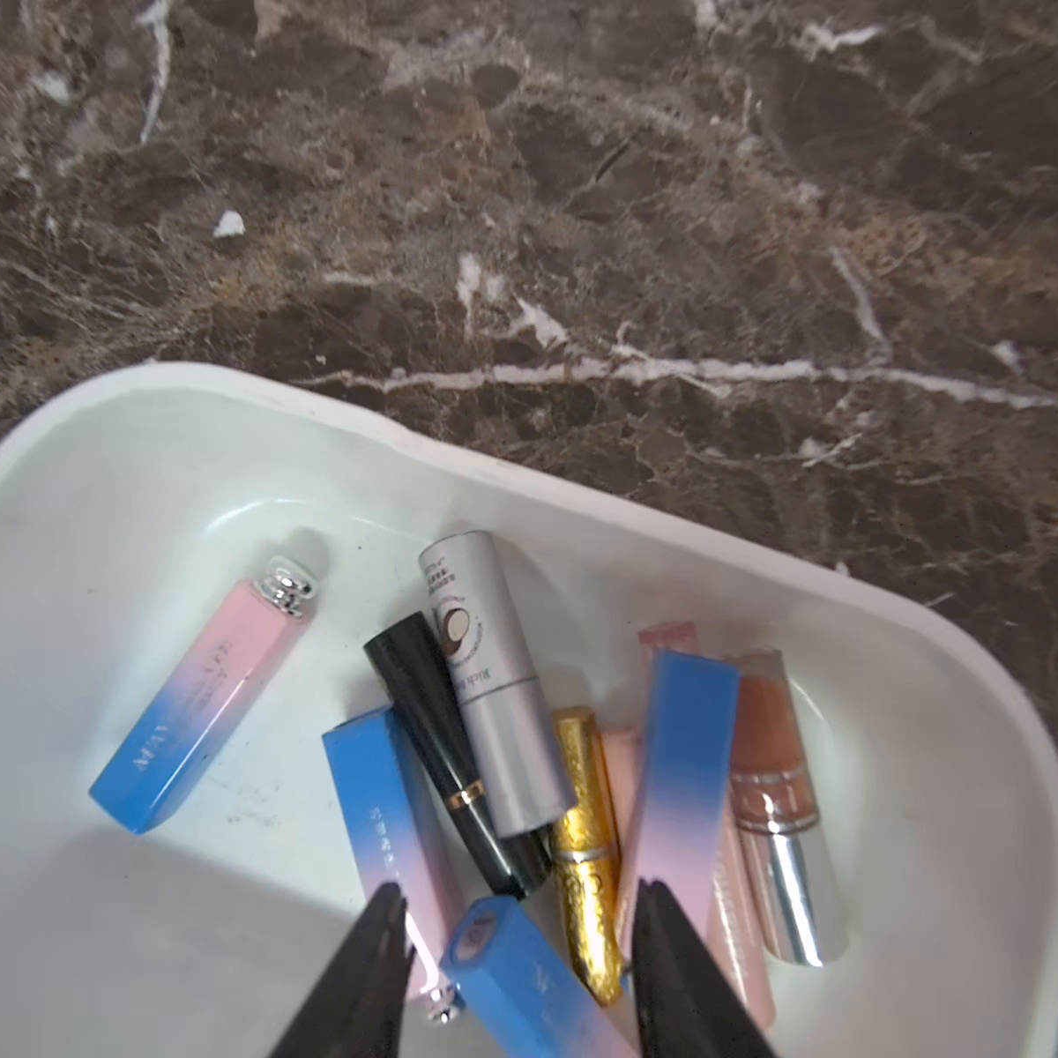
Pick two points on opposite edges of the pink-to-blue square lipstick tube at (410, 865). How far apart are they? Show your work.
Physical size ≈ 2.3 cm
Opposite edges: (361, 879), (446, 856)
Size in pixels = √((446 - 361)² + (879 - 856)²) = 88 px
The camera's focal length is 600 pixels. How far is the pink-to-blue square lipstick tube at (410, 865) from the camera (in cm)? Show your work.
Distance from the camera = focal length · physical size / size in pixels = 600 · 2.3 / 88 = 15.7 cm
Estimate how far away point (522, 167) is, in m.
0.205
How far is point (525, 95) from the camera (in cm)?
20.7
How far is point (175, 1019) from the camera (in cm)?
16.1
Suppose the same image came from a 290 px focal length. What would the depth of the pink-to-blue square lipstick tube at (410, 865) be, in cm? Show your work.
Distance from the camera = focal length · physical size / size in pixels = 290 · 2.3 / 88 = 7.6 cm
